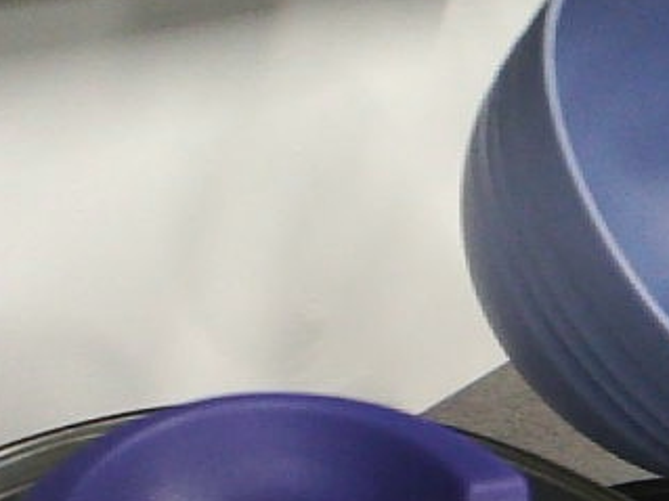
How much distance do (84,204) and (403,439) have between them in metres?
0.299

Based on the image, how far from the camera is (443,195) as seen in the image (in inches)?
22.14

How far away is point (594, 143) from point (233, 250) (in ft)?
0.595

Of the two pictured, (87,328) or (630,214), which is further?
(87,328)

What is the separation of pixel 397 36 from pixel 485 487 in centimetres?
40.6

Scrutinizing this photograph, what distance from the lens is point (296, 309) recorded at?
50.3 centimetres

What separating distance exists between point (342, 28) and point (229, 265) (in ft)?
0.379

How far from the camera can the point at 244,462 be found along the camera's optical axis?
0.110 meters

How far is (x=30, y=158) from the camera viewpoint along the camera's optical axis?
36.4 cm

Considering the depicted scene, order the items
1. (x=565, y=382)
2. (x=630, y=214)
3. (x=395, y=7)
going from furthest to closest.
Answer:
(x=395, y=7), (x=630, y=214), (x=565, y=382)

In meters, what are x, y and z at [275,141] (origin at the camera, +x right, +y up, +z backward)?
(-0.026, 0.048, -0.453)

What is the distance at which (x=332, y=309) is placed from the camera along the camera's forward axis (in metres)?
0.524

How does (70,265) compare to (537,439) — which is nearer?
(70,265)

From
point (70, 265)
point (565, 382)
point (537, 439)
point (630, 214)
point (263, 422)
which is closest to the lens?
point (263, 422)

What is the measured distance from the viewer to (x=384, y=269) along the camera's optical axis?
545mm

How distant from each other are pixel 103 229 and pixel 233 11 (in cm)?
10.0

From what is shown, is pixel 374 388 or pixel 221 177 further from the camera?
pixel 374 388

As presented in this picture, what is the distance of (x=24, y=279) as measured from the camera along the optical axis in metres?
0.379

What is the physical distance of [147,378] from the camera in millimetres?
444

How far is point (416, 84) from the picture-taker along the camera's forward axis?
51.2 centimetres

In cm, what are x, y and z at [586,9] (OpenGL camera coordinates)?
(7.1, 6.8, -30.2)

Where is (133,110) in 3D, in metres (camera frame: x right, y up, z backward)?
(-0.076, 0.053, -0.391)

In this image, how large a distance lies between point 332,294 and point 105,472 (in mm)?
419
